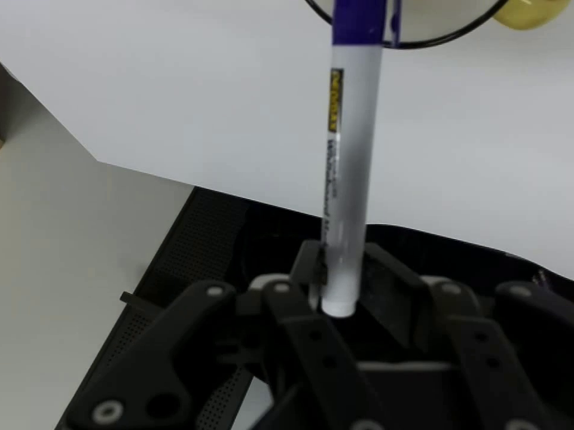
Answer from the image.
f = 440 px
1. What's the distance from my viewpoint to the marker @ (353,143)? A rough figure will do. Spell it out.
fourteen centimetres
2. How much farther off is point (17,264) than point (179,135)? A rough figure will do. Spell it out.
fifty-six centimetres
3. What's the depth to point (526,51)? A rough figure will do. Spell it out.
twenty-eight centimetres
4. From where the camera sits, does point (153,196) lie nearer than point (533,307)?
no
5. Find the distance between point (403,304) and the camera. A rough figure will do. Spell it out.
thirteen centimetres
